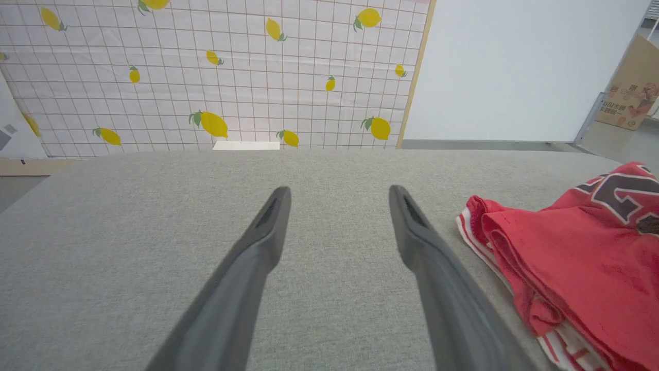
the depth at the spot at (262, 119)? Use a full sentence.
The distance from the camera to the spot at (262, 119) comes out to 31.8 inches.

Which of the two, the spot at (74, 134) or the spot at (395, 321), is further from the camera? Use a full sentence.
Checking the spot at (74, 134) against the spot at (395, 321), the farther from the camera turns out to be the spot at (74, 134).

What is the distance between the camera and the lemon-print panel at (206, 77)? Use a full sentence.
The image puts the lemon-print panel at (206, 77) at a depth of 28.2 inches.

Need depth of the spot at (119, 319) from the camera. Use a full sentence.
The distance from the camera to the spot at (119, 319) is 6.4 inches.

What is the distance between the camera and the spot at (411, 121)? Use a full sentence.
In this image, the depth of the spot at (411, 121) is roughly 42.3 inches.

For this photo, is the spot at (493, 102) or the spot at (518, 276) closer to the camera? Use a full sentence.
Of the spot at (493, 102) and the spot at (518, 276), the lower depth value goes to the spot at (518, 276).

Roughly how far is the lemon-print panel at (206, 77) from the spot at (411, 121) in the actual scene? Use a full sentence.
Measured point to point, the lemon-print panel at (206, 77) and the spot at (411, 121) are 31.1 inches apart.

What's the distance between the spot at (262, 119) and the spot at (518, 276)? Use a full sentence.
Measured in 3D, the distance from the spot at (262, 119) to the spot at (518, 276) is 29.8 inches.

